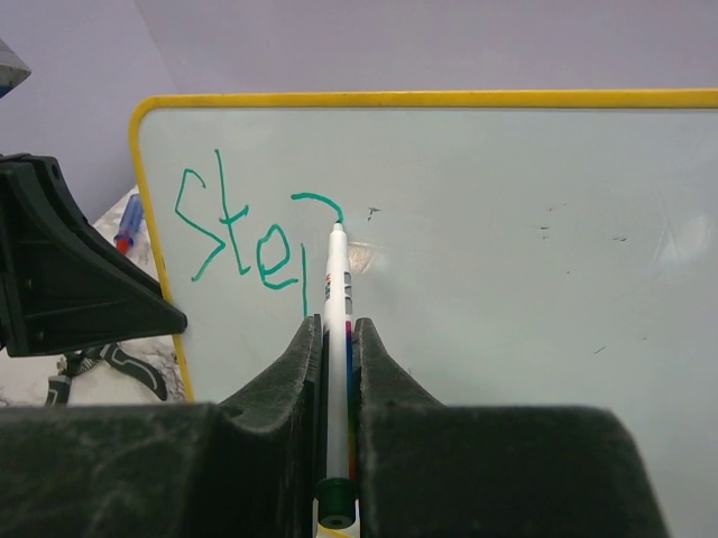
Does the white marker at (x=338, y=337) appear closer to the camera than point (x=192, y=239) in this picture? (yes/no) Yes
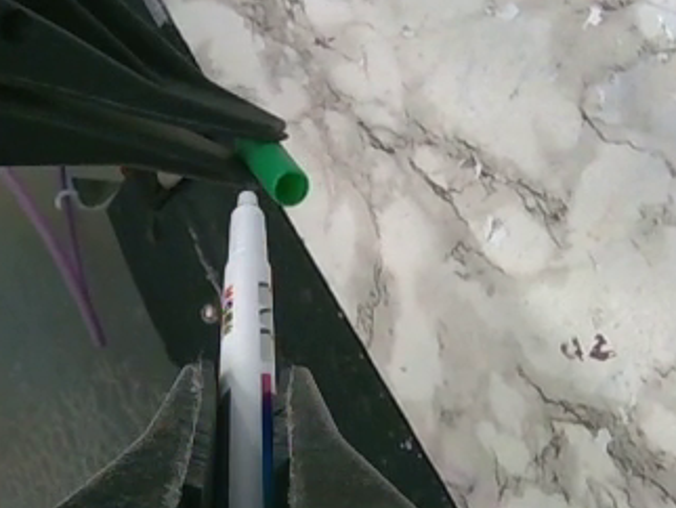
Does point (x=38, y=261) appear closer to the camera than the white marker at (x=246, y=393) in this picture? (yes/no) No
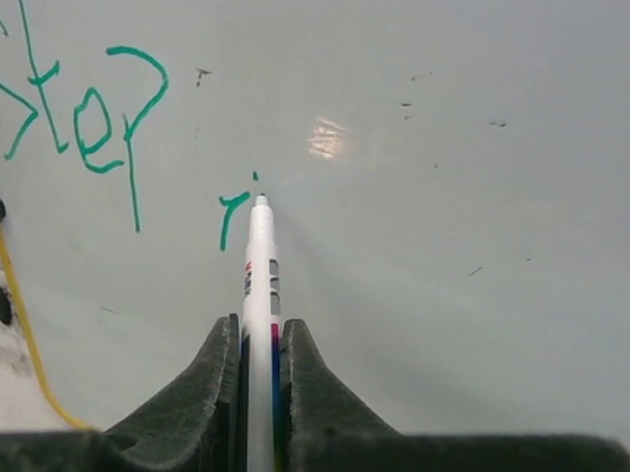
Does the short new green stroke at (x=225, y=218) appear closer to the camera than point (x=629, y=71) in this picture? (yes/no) No
